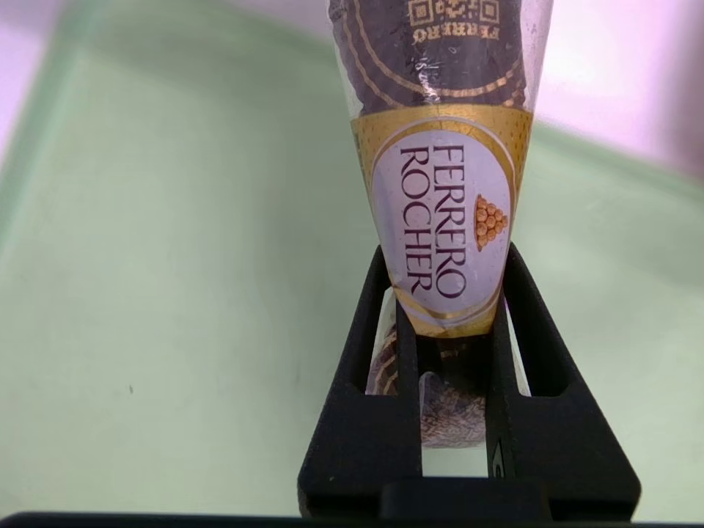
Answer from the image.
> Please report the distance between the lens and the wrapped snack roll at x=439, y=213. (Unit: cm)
I'd estimate 8 centimeters.
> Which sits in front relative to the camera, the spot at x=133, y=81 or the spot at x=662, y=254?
The spot at x=662, y=254 is closest.
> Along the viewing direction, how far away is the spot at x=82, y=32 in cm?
About 24 centimeters.
